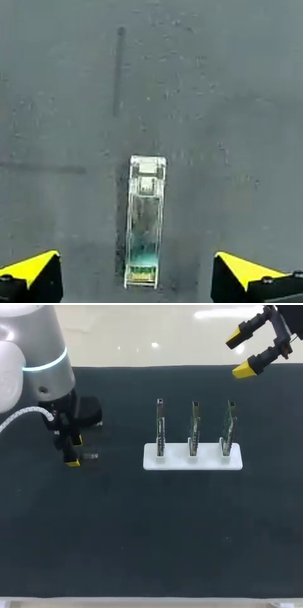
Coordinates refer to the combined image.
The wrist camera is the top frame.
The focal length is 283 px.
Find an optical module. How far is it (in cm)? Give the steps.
Pixel: (144, 214)
Endpoints: (126, 221), (162, 223)
Apparent span = sqrt((162 - 126)**2 + (223 - 221)**2) = 36 px
Real span ~ 1.5 cm
Depth = focal length * real span / apparent span = 283 * 1.5 / 36 = 11.8 cm
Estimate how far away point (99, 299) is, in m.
0.115
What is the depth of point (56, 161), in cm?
12.0
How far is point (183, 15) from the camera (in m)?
0.128
